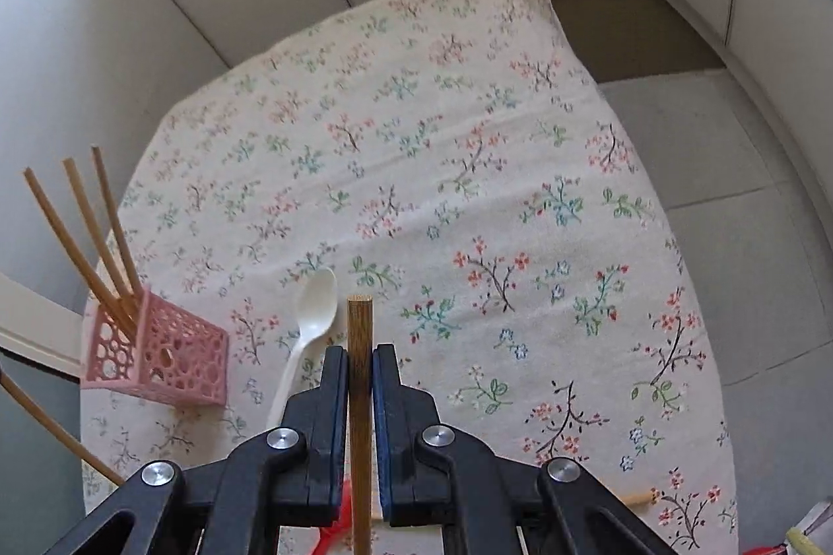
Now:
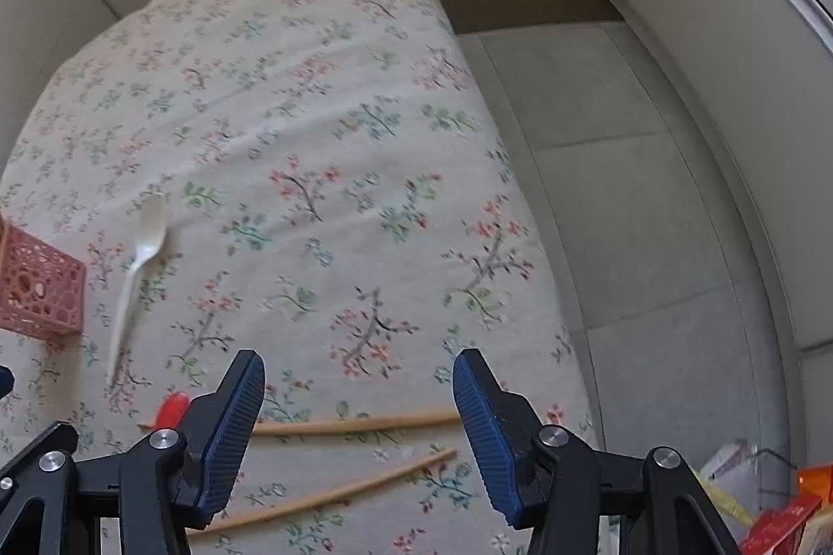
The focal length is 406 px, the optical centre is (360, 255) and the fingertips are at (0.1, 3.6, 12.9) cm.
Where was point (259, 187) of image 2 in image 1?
[442, 270]
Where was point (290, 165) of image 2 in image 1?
[475, 248]
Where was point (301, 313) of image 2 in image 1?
[495, 406]
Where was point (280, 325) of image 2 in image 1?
[472, 417]
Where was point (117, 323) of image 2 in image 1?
[277, 404]
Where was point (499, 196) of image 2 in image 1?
[678, 288]
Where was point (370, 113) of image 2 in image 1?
[554, 195]
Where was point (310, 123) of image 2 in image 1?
[491, 202]
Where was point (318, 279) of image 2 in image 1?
[512, 372]
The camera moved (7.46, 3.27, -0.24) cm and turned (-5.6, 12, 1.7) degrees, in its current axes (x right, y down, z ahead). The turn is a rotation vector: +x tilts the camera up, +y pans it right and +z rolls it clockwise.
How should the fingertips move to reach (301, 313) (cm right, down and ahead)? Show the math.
Same point in image 1: (495, 406)
Lens distortion: too large to triangulate
Depth ≈ 25.9 cm
Right of the camera = (x − centre x) × depth / focal length = (301 − 360) × 25.9 / 406 = -3.8 cm
Down from the camera = (y − centre y) × depth / focal length = (313 − 255) × 25.9 / 406 = 3.7 cm
From the fingertips = (right, down, depth) − fingertips = (-3.8, 3.7, 25.9) − (0.1, 3.6, 12.9) = (-3.9, 0.1, 13.0) cm
If I closed now, would that point be between the fingertips? no
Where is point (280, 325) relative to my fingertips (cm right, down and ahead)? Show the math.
Same point in image 1: (472, 417)
Lens distortion: too large to triangulate
Depth ≈ 26.0 cm
Right of the camera ≈ -5.3 cm
Down from the camera ≈ 4.6 cm
From the fingertips = (right, down, depth) − fingertips = (-5.3, 4.6, 26.0) − (0.1, 3.6, 12.9) = (-5.4, 1.0, 13.1) cm
If I closed now, would that point be between the fingertips? no
